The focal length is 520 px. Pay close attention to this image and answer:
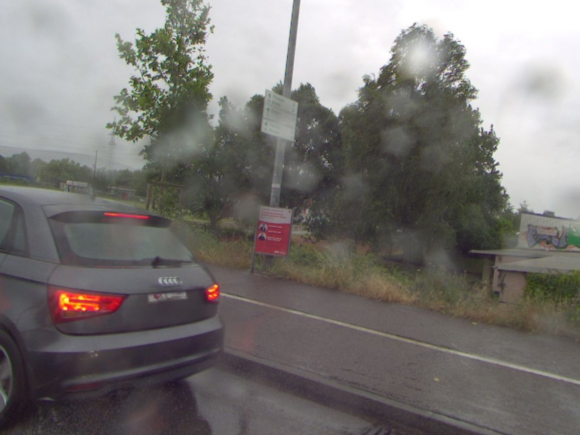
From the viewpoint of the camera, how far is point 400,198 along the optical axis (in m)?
35.4

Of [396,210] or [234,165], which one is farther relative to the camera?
[234,165]

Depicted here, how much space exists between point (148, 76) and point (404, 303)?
8.36 metres

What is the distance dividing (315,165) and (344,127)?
6244 millimetres

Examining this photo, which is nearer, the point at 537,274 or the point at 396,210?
the point at 537,274

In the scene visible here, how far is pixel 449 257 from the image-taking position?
181 feet

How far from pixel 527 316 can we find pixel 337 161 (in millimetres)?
32575

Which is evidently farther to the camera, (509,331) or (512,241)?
(512,241)

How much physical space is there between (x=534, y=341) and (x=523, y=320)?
2.22ft

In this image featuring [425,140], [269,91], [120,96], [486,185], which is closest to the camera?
[269,91]

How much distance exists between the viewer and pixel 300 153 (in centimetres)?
4123

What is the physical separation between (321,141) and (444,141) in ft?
40.4

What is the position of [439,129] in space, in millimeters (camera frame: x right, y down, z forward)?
(10586, -5930, 36115)

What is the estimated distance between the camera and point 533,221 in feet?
172

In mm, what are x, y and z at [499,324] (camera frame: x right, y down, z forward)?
(3109, 1517, 7571)

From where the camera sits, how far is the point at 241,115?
47274 millimetres

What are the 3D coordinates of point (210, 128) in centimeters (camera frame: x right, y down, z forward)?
(-196, -213, 1296)

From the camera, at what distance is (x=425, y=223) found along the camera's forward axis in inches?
1414

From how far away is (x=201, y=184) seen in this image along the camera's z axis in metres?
43.0

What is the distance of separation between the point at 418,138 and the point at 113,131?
25856mm

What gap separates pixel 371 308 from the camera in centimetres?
776

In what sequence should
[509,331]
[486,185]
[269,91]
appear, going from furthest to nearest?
1. [486,185]
2. [269,91]
3. [509,331]

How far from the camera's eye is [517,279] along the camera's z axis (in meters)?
18.2
